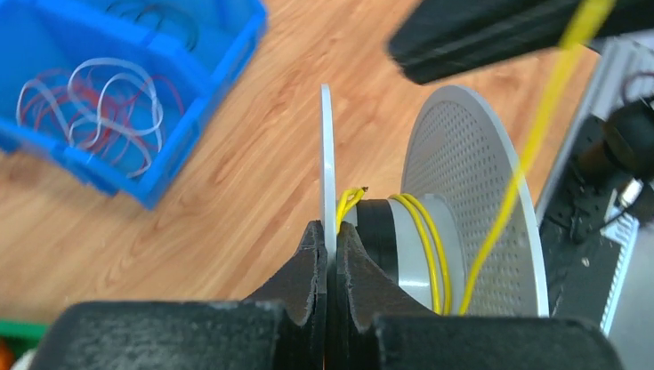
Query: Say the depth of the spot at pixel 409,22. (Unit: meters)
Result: That's 0.115 m.
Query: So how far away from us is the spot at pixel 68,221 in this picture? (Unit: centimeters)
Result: Depth: 44.1 cm.
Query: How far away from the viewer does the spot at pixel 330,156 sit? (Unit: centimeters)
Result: It's about 12.6 cm away.
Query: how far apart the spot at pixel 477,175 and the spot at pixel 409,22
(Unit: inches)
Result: I'd say 2.6 in.
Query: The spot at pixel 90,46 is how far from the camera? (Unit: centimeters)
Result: Close to 45.7 cm.
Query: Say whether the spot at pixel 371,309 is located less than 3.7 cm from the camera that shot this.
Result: no
